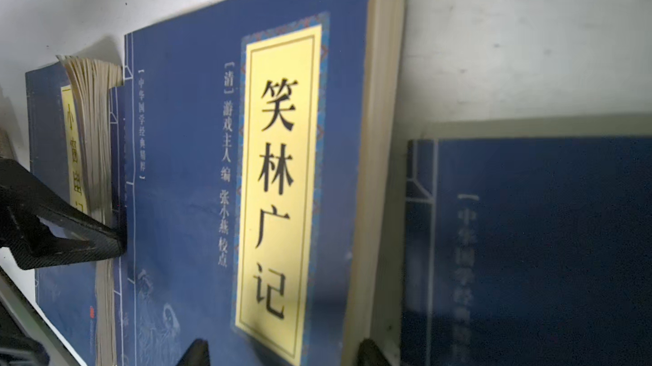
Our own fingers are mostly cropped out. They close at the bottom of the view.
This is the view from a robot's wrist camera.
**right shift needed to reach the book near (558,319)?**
Yes.

